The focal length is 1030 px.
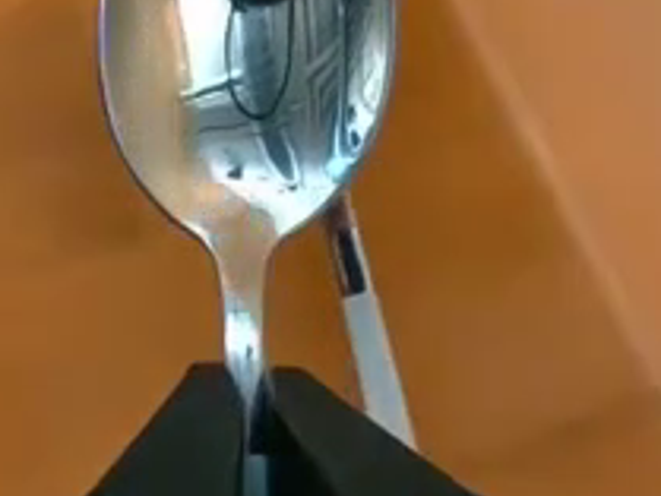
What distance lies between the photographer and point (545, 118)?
14.2cm

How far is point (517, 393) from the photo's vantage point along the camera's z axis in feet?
0.46

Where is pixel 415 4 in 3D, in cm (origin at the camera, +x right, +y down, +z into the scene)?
(1.1, -3.3, 14.2)

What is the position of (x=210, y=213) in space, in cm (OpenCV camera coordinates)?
(-1.3, -0.4, 10.6)

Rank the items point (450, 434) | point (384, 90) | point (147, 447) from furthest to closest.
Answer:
point (450, 434) → point (384, 90) → point (147, 447)

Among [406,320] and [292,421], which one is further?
[406,320]

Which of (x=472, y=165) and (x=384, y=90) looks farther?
(x=472, y=165)

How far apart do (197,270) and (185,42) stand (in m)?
0.04

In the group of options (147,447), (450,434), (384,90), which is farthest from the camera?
(450,434)

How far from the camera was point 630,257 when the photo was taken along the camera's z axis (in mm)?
141

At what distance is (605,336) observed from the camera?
14.0 centimetres

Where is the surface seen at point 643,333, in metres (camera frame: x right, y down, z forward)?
(0.039, 0.011, 0.140)

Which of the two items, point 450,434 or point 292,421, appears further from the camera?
point 450,434

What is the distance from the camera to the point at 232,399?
0.316ft

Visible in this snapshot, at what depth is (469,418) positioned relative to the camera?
0.14 meters

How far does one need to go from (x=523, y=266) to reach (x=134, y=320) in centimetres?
5.3

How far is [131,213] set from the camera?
14.2cm

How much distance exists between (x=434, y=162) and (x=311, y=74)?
39 millimetres

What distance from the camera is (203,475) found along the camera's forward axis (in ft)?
0.26

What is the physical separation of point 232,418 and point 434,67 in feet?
0.23

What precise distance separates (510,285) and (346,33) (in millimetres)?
48

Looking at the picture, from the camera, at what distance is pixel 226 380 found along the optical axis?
0.332 ft

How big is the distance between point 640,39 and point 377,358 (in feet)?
0.18
